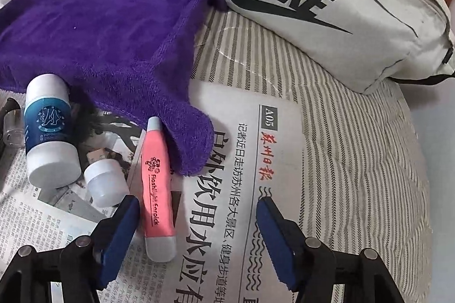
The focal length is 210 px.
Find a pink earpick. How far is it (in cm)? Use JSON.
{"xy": [157, 185], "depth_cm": 11.5}
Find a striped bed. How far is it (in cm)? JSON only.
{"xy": [367, 151], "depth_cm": 16.5}
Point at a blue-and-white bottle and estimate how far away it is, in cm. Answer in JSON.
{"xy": [50, 134], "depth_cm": 10.1}
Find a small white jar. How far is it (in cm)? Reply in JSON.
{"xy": [105, 177], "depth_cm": 11.0}
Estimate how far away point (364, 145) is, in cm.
16.8
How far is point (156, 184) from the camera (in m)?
0.12
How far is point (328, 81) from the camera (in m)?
0.20
